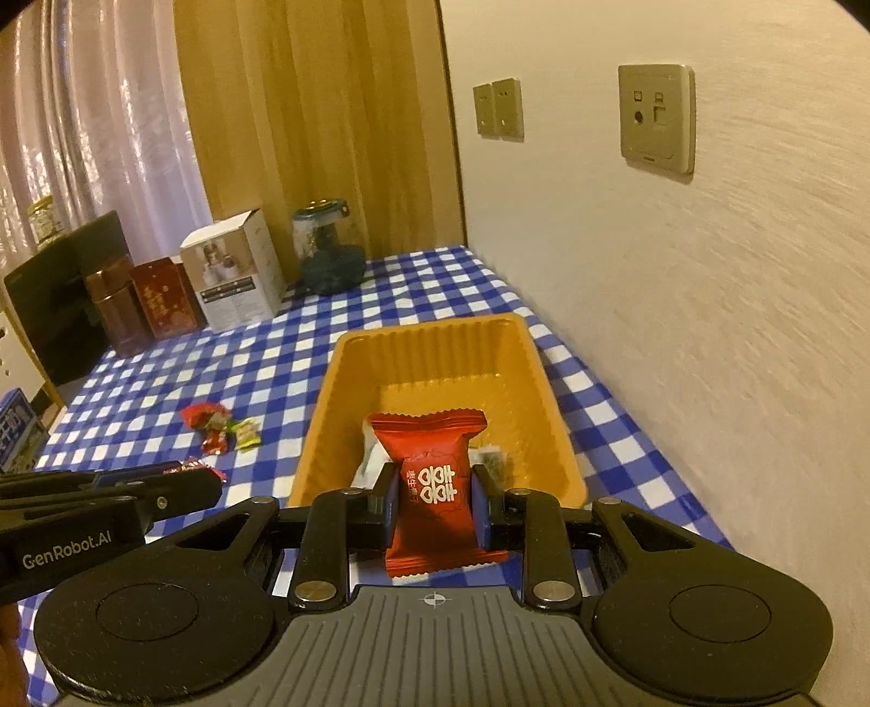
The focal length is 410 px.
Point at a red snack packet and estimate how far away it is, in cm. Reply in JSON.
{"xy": [433, 538], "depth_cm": 12.9}
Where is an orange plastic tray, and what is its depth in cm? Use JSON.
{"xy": [478, 361], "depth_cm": 47.4}
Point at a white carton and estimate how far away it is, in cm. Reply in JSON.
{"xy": [231, 261], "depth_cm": 61.6}
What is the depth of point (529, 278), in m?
0.58
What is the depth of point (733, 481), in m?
0.25
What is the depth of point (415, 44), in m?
0.59
